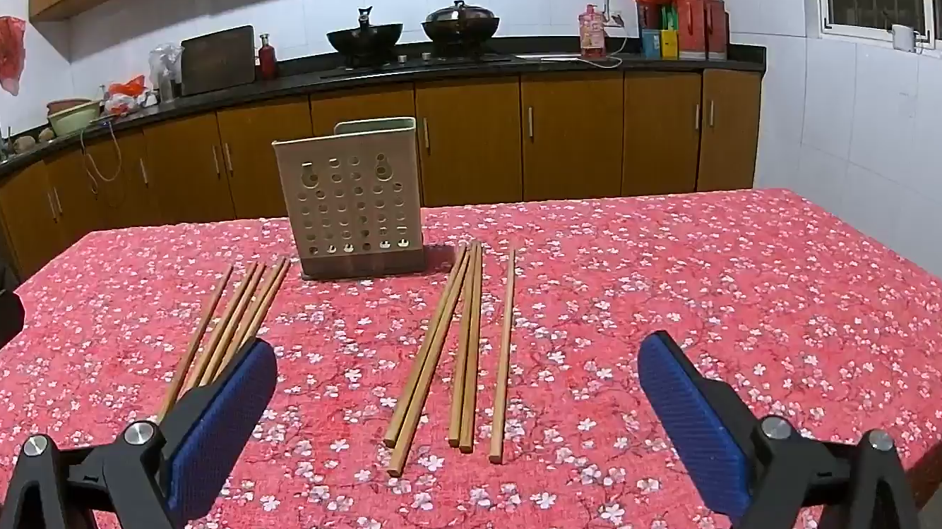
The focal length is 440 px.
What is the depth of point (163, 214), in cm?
151.7
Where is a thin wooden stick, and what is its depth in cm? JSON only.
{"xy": [508, 304], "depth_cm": 35.5}
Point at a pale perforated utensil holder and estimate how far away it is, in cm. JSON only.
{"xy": [351, 186], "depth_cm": 38.6}
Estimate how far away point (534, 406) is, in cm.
25.0
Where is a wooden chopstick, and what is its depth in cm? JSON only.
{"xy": [205, 317], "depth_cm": 32.7}
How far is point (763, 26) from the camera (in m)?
1.46
